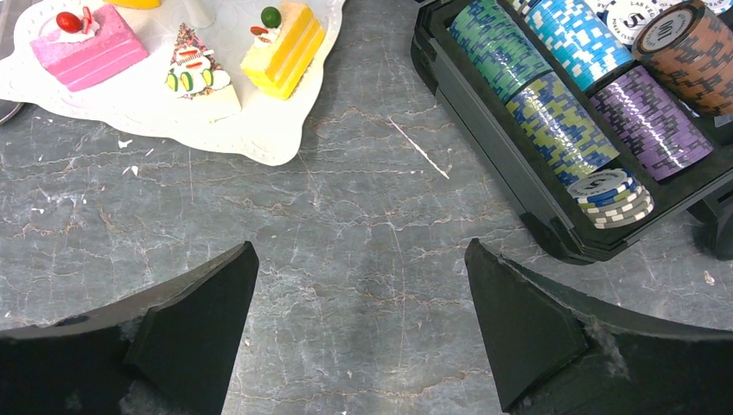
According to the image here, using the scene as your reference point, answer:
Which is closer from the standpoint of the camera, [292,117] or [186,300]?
[186,300]

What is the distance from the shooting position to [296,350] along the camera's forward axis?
25.3 cm

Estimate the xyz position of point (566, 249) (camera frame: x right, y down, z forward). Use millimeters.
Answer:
(128, 26, 235)

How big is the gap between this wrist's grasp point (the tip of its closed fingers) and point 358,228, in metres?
0.126

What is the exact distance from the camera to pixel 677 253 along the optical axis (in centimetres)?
27.3

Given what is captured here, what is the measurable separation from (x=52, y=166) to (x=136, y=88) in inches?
3.43

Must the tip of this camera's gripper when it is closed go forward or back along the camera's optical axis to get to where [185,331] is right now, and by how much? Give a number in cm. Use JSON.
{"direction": "back", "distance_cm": 5.9}

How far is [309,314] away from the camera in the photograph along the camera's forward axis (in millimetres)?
260

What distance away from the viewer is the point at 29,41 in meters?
0.271

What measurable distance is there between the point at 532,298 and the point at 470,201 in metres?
0.196

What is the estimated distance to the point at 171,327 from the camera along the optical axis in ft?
0.277

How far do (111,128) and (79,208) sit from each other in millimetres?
68

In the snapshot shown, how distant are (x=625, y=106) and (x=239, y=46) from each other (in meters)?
0.288

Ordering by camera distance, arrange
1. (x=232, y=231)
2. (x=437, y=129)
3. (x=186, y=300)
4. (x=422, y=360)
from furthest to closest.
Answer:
(x=437, y=129) > (x=232, y=231) > (x=422, y=360) > (x=186, y=300)

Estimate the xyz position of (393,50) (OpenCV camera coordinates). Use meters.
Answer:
(0.025, -0.134, 0.316)

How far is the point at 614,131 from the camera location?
237 mm

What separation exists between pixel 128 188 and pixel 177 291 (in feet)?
0.767

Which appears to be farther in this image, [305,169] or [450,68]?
[305,169]

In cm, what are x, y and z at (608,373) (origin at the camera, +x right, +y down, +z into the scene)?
(4.2, 2.8, 6.3)

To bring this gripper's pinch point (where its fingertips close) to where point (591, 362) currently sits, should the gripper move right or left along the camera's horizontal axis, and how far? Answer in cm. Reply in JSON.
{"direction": "right", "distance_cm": 4.3}

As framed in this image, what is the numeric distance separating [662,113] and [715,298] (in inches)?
5.73

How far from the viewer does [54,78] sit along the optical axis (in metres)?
0.293

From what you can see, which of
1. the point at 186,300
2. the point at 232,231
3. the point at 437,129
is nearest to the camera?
the point at 186,300

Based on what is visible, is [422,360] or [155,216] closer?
[422,360]

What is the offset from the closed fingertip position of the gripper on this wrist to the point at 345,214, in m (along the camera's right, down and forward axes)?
(-0.013, -0.012, 0.129)

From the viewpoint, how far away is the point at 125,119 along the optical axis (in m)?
0.279

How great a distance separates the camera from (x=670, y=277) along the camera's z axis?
26.8 cm
